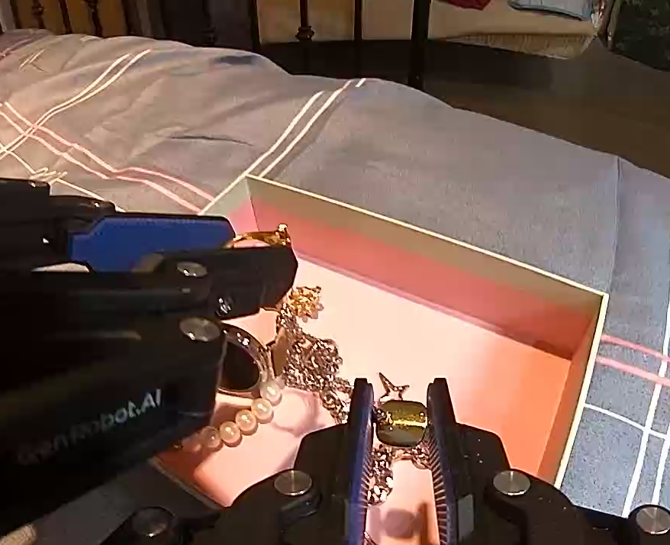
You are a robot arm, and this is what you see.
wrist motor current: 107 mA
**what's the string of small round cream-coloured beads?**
It looks like a piece of pearl jewellery, such as a bracelet or necklace.

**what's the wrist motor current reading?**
107 mA

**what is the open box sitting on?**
a bed with a striped cover

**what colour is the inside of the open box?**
The inside of the box is pink.

**Let me know the depth of pixel <224, 100>. Use a full sentence.**
The camera sees pixel <224, 100> at a depth of 43.4 cm.

**Which is the more faraway one, pixel <630, 145> or the gold square pendant at <402, 418>? Use a full sentence.**
Between pixel <630, 145> and the gold square pendant at <402, 418>, the object deeper in the scene is pixel <630, 145>.

**Does pixel <250, 167> lie farther from the camera than pixel <1, 246>? True or false?**
true

